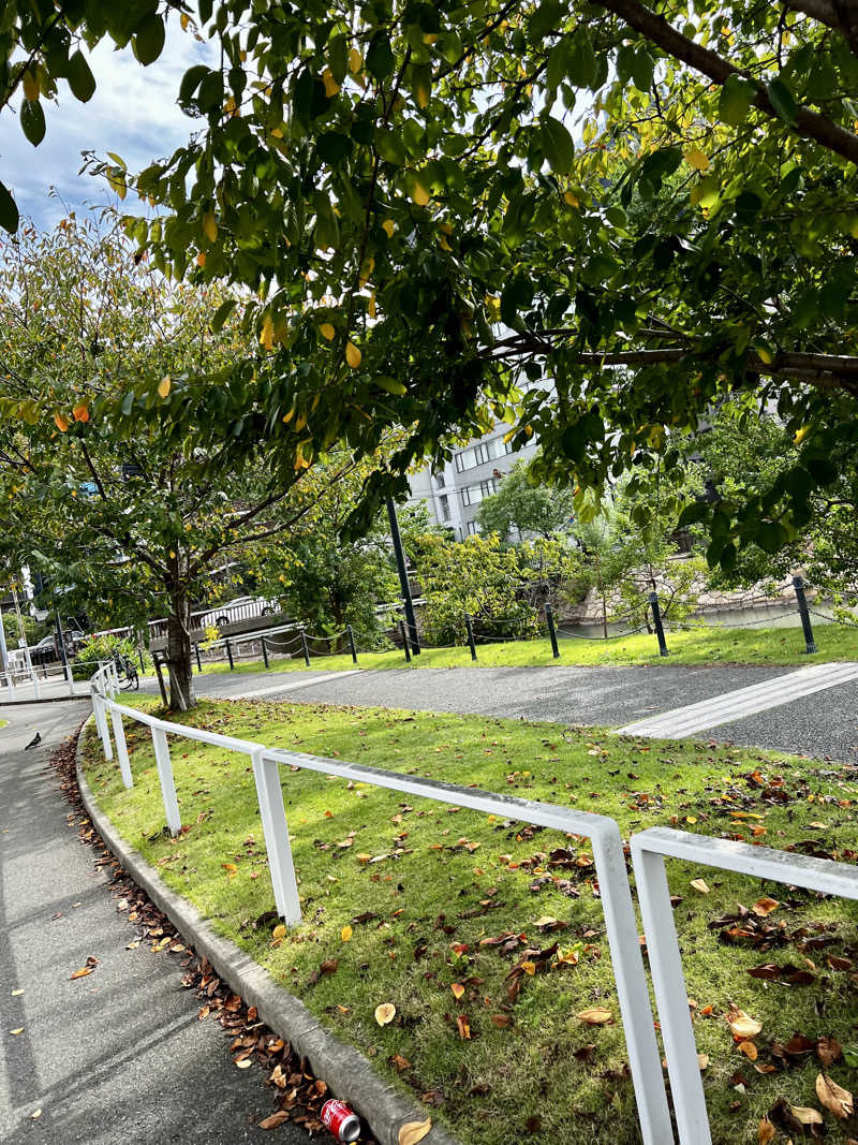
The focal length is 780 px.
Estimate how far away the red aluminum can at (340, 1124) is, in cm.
283.8
